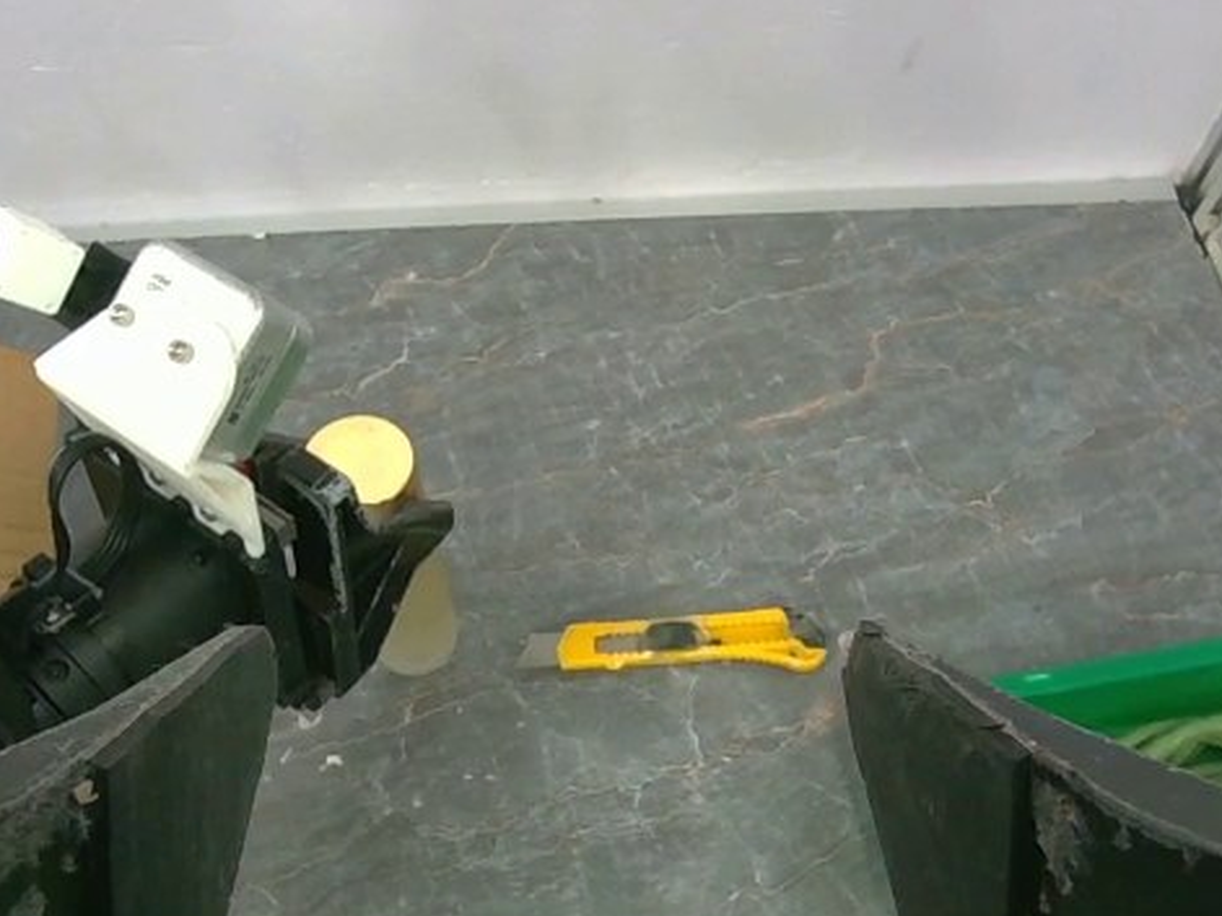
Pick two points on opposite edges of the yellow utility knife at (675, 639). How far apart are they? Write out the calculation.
True span ≈ 14.2 cm
Endpoints: (530, 639), (826, 639)
Span in pixels = 826 − 530 = 296 px
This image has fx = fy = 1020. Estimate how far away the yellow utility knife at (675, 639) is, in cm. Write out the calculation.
Depth = focal length × true span / span in pixels = 1020 × 14.2 / 296 = 48.9 cm
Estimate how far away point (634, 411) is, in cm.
57.0
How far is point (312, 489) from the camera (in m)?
0.28
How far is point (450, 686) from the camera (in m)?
0.49
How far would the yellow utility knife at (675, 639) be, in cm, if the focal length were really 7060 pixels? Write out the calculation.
Depth = focal length × true span / span in pixels = 7060 × 14.2 / 296 = 338.7 cm
